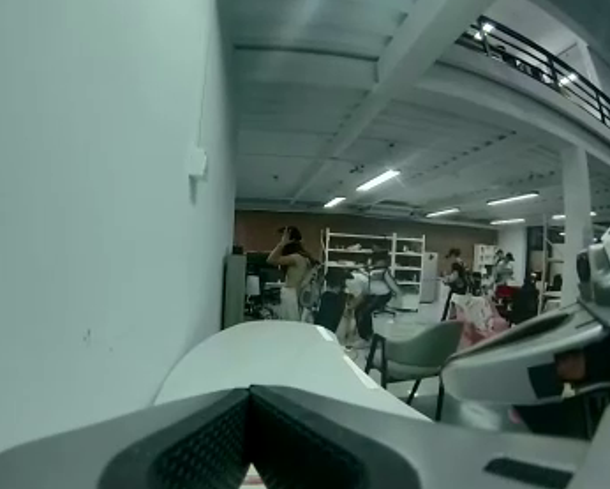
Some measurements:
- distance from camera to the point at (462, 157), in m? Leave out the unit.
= 3.85
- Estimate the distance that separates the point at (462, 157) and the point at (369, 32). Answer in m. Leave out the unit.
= 2.97
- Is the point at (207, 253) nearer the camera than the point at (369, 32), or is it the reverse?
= point at (207, 253)
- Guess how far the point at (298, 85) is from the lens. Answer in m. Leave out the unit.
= 2.29
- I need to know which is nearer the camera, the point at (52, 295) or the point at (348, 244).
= point at (52, 295)
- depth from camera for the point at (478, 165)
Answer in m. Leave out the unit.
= 3.96
